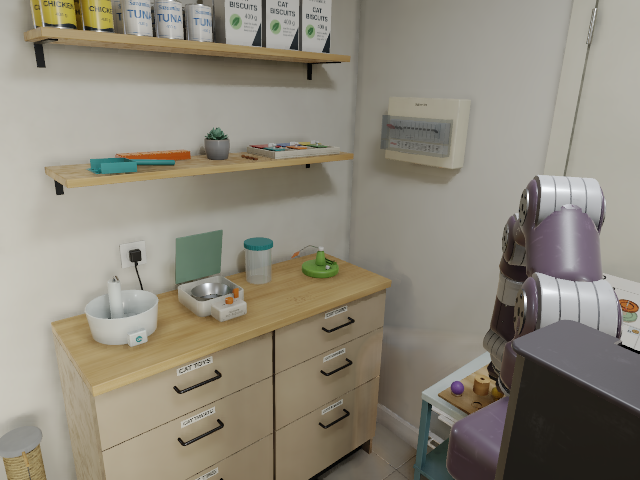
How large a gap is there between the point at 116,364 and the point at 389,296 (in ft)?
4.036

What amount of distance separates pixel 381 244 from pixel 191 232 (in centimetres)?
84.6

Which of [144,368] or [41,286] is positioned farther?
[41,286]

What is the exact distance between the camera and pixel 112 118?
1.407 m

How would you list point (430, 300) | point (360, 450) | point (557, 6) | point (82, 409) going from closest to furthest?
point (82, 409) < point (557, 6) < point (430, 300) < point (360, 450)

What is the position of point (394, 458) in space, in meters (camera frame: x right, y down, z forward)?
(0.333, 0.976, 2.077)

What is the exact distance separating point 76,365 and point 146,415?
228 millimetres

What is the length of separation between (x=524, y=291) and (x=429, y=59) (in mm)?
1364

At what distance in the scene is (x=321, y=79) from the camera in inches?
74.34

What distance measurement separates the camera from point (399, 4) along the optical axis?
1.783 m

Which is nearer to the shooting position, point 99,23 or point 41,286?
point 99,23

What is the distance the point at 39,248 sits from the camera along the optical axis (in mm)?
1364

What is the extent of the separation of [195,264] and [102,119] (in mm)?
535

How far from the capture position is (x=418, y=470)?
4.156ft

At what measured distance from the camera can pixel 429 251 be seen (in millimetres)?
1888

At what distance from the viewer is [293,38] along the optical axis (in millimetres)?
1537

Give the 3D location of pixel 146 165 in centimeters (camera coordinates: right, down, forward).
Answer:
(-49.9, -21.4, 133.6)

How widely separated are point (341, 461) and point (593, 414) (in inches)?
76.12

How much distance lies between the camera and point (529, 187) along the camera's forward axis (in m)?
0.653

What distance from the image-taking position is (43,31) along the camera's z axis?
3.529 ft

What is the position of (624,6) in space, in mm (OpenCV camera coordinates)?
(807, -619, 1232)

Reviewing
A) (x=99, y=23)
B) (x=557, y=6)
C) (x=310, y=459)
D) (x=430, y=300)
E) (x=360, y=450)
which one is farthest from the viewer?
(x=360, y=450)

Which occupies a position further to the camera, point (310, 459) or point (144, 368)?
point (310, 459)
